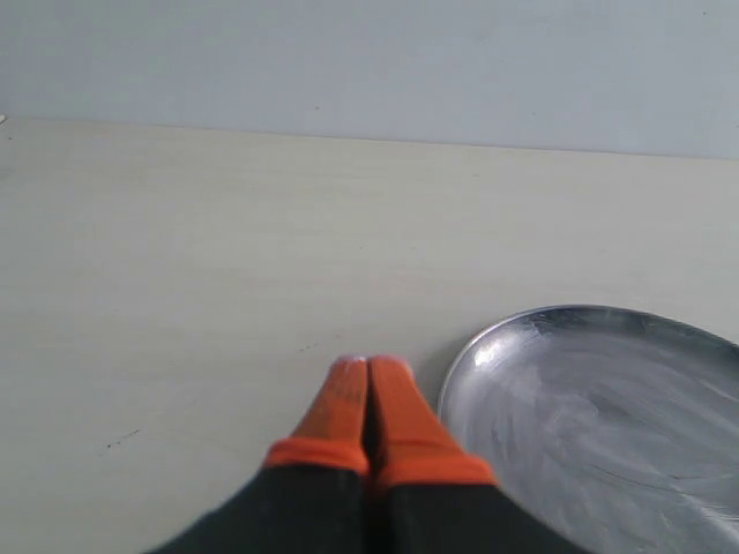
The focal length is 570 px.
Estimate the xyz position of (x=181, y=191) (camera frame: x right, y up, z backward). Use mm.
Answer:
(-175, 57, -540)

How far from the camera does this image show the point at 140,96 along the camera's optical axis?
0.637 m

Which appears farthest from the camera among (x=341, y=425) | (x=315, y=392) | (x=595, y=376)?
(x=595, y=376)

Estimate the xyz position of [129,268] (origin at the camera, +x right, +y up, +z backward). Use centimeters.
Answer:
(-18.1, -1.3, -43.7)

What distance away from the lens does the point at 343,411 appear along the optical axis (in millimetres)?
92

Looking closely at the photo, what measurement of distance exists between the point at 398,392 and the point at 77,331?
13.42 inches

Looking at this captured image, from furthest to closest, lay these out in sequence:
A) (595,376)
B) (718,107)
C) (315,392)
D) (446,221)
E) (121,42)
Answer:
(718,107), (121,42), (446,221), (595,376), (315,392)

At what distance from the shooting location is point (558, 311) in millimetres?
406

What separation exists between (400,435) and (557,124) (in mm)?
647

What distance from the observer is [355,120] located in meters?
0.660

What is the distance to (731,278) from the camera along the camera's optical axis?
1.590 ft

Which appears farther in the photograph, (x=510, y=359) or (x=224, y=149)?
(x=224, y=149)

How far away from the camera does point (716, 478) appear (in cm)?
31.9

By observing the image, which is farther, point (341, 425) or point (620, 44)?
point (620, 44)

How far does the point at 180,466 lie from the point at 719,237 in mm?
508

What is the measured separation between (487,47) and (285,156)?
0.247 m

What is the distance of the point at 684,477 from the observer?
318 mm

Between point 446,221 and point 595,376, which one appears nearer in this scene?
point 595,376

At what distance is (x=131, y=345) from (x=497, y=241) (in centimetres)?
30.9

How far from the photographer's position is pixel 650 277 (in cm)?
47.8

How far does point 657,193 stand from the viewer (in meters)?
0.608

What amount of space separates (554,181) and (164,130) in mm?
439

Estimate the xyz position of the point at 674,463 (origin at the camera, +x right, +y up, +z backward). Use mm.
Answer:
(174, -120, -325)
